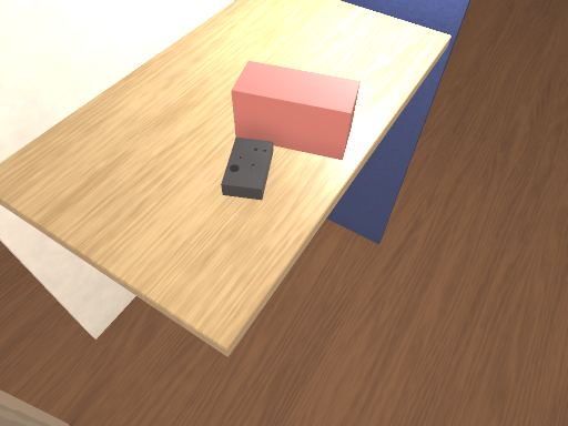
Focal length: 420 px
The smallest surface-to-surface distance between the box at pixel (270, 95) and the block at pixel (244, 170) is 1.6 cm.
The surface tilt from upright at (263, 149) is 90°.
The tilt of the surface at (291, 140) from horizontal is 90°.
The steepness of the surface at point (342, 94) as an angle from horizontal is 0°.
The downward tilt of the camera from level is 53°.
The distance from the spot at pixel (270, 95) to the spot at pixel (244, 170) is 12.7 cm.
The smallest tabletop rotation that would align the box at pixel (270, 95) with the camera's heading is 76°.
